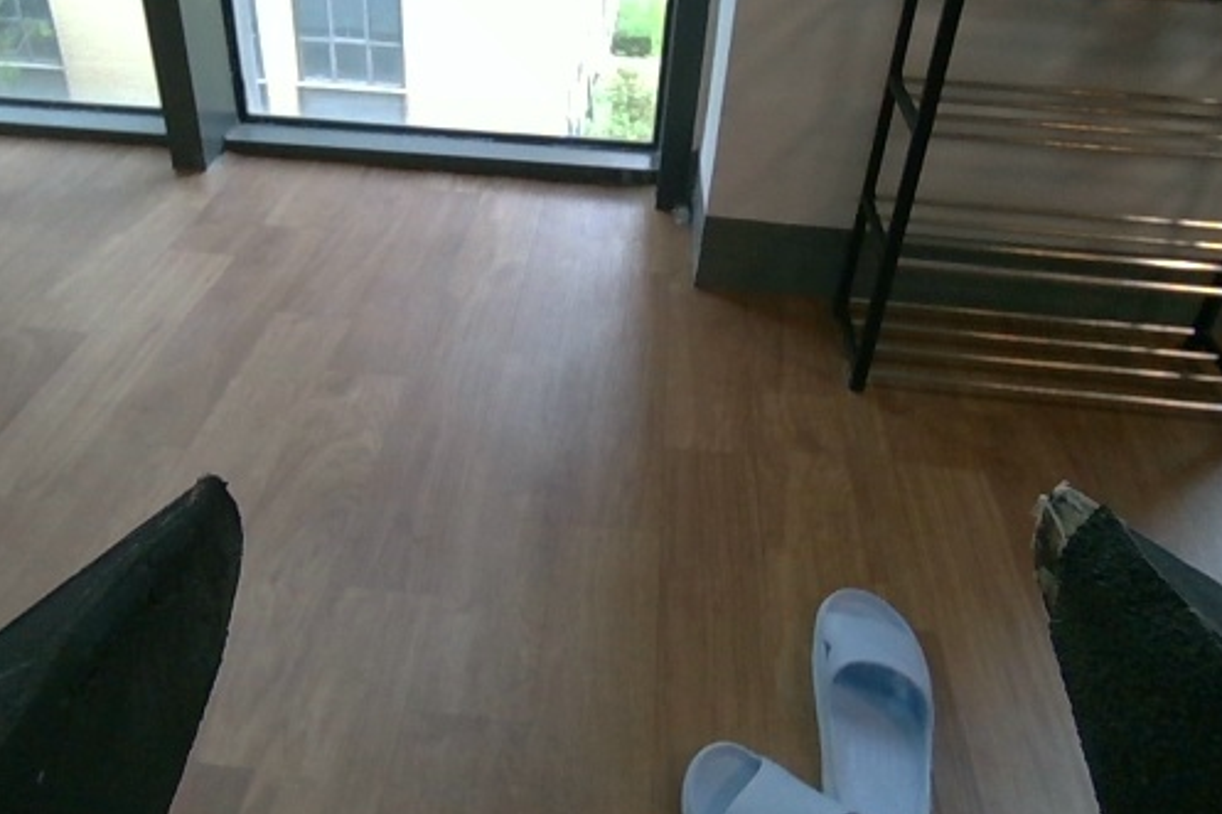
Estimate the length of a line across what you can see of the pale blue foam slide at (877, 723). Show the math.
Real size: about 8.3 cm
Opposite edges: (819, 723), (933, 723)
Size in the image = 933 - 819 = 114 px
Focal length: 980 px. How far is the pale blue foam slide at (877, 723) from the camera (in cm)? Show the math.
Depth = focal length * real size / size in the image = 980 * 8.3 / 114 = 71.4 cm
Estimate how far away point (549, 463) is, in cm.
98.6
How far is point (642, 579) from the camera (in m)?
0.86
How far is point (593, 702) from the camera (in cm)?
75.6
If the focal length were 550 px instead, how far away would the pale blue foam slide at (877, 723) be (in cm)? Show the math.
Depth = focal length * real size / size in the image = 550 * 8.3 / 114 = 40.0 cm
